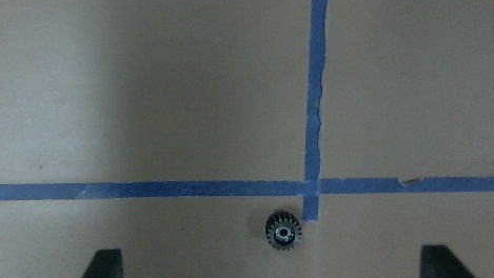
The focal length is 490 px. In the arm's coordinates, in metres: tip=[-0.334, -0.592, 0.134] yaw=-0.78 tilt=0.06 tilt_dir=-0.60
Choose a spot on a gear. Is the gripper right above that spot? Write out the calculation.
Gear: at (282, 226)
Spot straight below the gripper: (238, 153)
Offset right in the picture ≈ 0.026 m
Offset up in the picture ≈ -0.045 m
Picture right, in the arm's axes = (cos(yaw), sin(yaw)) = (cos(-0.78), sin(-0.78)) = (0.711, -0.703)
Picture up, in the arm's axes = (-sin(yaw), cos(yaw)) = (0.703, 0.711)
Move = offset right * picture right + offset up * picture up = 0.026 * (0.711, -0.703) + (-0.045) * (0.703, 0.711) = (-0.013, -0.050) m
New position = tip + move = (-0.334, -0.592) + (-0.013, -0.050) = (-0.347, -0.642) m
Distance to move = sqrt((-0.013)^2 + (-0.050)^2) = 0.052 m
Lined up (within 0.02 m)? 0.052 >= 0.02, so no
